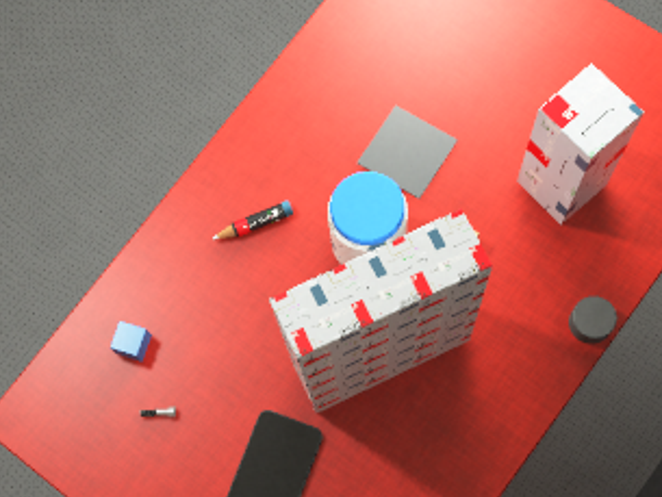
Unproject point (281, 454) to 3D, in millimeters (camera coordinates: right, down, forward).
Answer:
(-53, 221, 1259)

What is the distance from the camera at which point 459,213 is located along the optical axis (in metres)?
1.034

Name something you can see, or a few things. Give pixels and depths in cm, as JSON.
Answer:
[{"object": "box", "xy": [578, 144], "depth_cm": 114.4}, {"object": "cylinder", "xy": [593, 320], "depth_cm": 126.6}, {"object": "jar", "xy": [365, 215], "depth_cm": 121.6}, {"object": "phone", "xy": [268, 487], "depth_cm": 125.0}]

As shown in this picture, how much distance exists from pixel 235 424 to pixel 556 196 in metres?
0.424

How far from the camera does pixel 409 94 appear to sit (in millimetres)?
1385

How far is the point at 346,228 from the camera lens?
121.2cm

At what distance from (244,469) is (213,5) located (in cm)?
123.7

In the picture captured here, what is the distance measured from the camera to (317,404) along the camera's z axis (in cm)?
123.7

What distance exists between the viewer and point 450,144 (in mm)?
1361

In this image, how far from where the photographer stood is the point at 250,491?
1249 millimetres

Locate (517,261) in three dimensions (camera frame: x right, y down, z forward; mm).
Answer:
(206, 15, 1320)

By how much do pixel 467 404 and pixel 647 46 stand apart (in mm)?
468

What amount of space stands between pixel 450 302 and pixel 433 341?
5.47 inches

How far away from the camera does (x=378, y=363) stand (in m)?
1.183

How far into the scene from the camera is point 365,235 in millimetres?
1209
